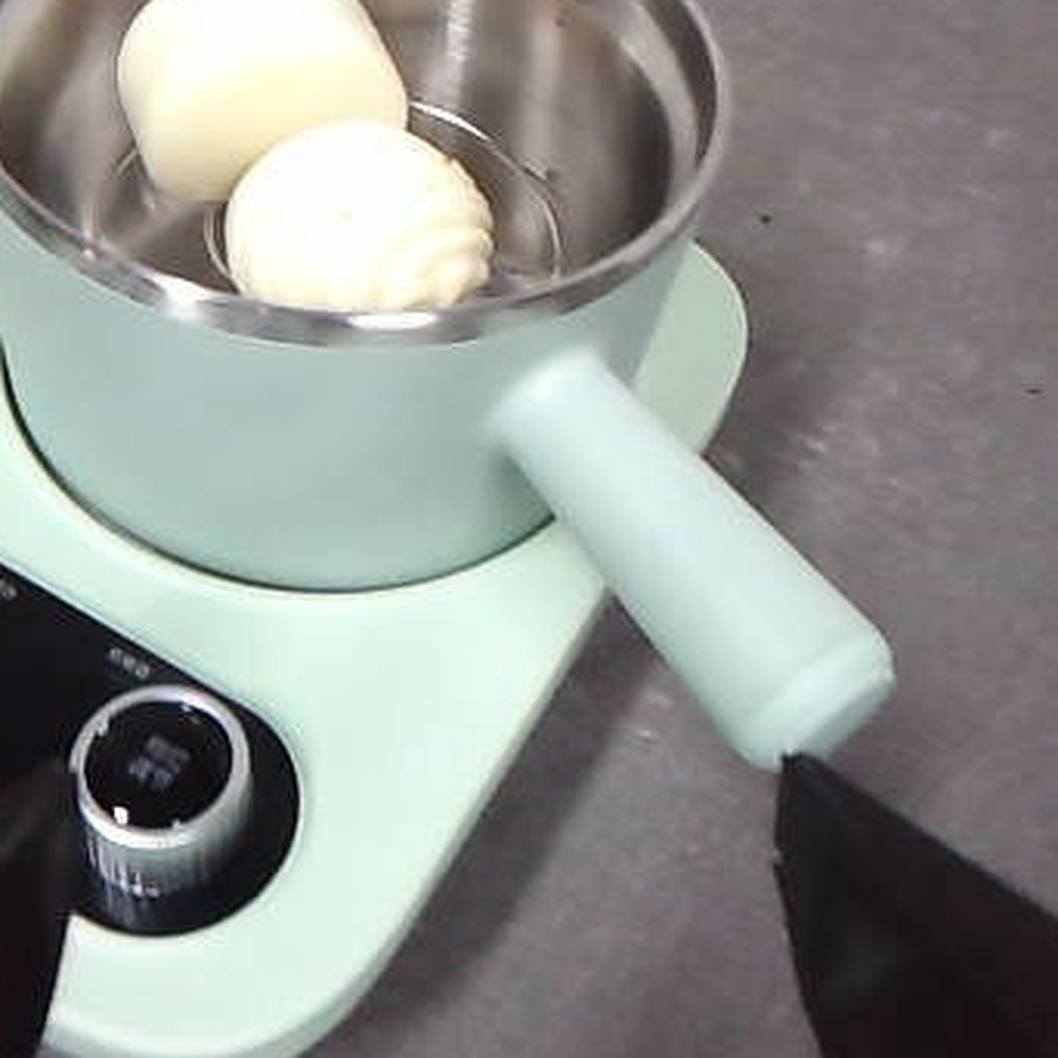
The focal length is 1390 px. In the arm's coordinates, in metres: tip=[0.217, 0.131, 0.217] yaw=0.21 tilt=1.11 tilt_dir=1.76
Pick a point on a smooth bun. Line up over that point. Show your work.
Smooth bun: at (255, 66)
Spot straight below the gripper: below the picture
Gap right in the picture: about -0.037 m
Gap up in the picture: about 0.207 m
Picture right, in the arm's axes = (cos(yaw), sin(yaw)) = (cos(0.21), sin(0.21)) = (0.978, 0.208)
Picture up, in the arm's axes = (-sin(yaw), cos(yaw)) = (-0.208, 0.978)
Move = gap right * picture right + gap up * picture up = -0.037 * (0.978, 0.208) + 0.207 * (-0.208, 0.978) = (-0.079, 0.195) m
Target = tip + move = (0.217, 0.131) + (-0.079, 0.195) = (0.138, 0.326) m
Distance to move = sqrt((-0.079)^2 + 0.195^2) = 0.210 m
Already lined up (within 0.02 m)? 0.210 >= 0.02, so no
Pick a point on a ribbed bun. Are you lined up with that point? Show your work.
Ribbed bun: at (357, 218)
Spot straight below the gripper: below the picture
Gap right in the picture: about -0.013 m
Gap up in the picture: about 0.166 m
Picture right, in the arm's axes = (cos(yaw), sin(yaw)) = (cos(0.21), sin(0.21)) = (0.978, 0.208)
Picture up, in the arm's axes = (-sin(yaw), cos(yaw)) = (-0.208, 0.978)
Move = gap right * picture right + gap up * picture up = -0.013 * (0.978, 0.208) + 0.166 * (-0.208, 0.978) = (-0.047, 0.160) m
Target = tip + move = (0.217, 0.131) + (-0.047, 0.160) = (0.170, 0.291) m
Distance to move = sqrt((-0.047)^2 + 0.160^2) = 0.167 m
Lined up (within 0.02 m)? 0.167 >= 0.02, so no
